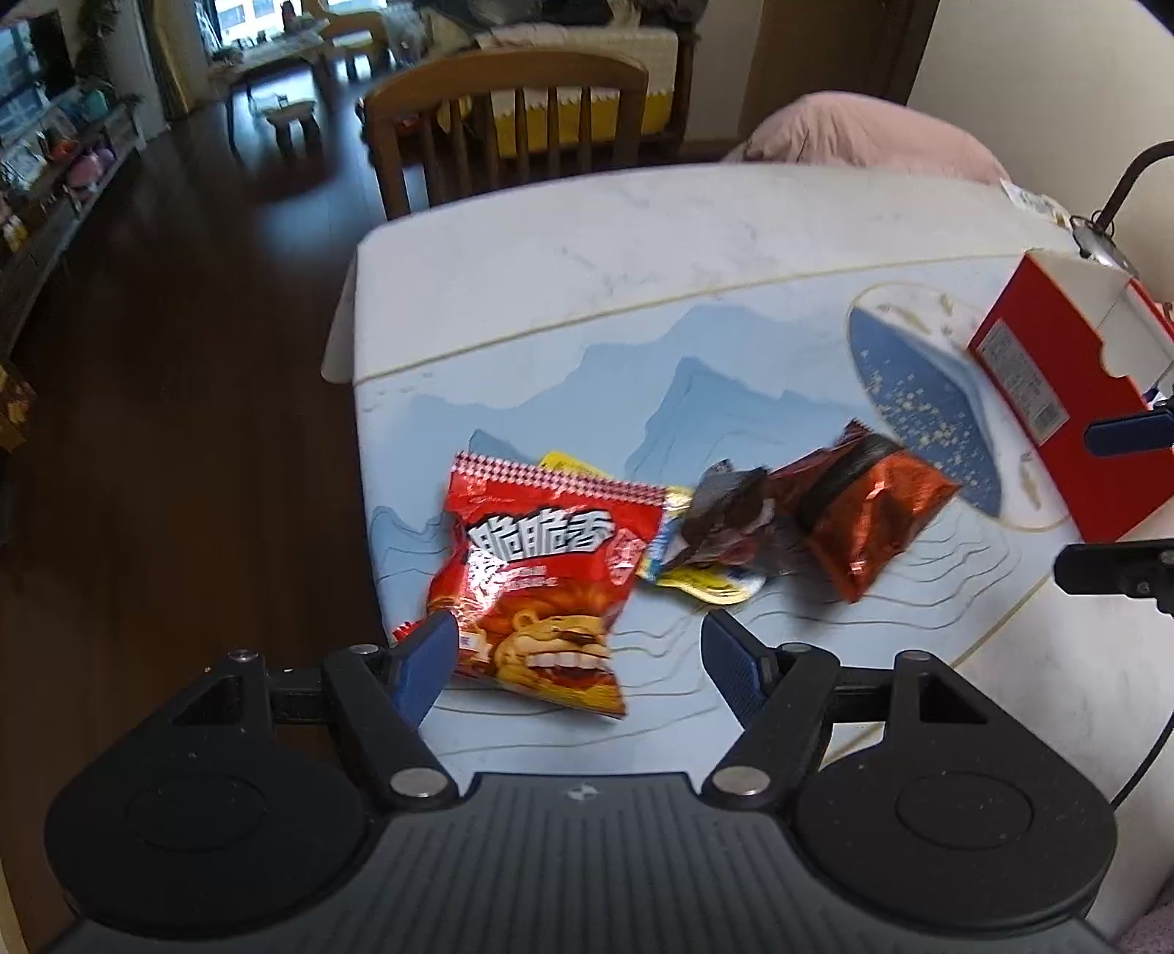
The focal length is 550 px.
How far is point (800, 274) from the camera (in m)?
0.39
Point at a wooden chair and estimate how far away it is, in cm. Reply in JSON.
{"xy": [524, 76], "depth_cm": 66.4}
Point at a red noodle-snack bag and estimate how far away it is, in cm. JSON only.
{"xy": [547, 580], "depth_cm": 21.9}
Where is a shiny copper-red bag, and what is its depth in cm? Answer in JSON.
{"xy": [874, 518], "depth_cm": 23.0}
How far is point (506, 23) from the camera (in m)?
1.57
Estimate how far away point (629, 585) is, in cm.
23.1
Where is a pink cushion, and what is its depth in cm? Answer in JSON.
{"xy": [874, 136], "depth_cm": 66.1}
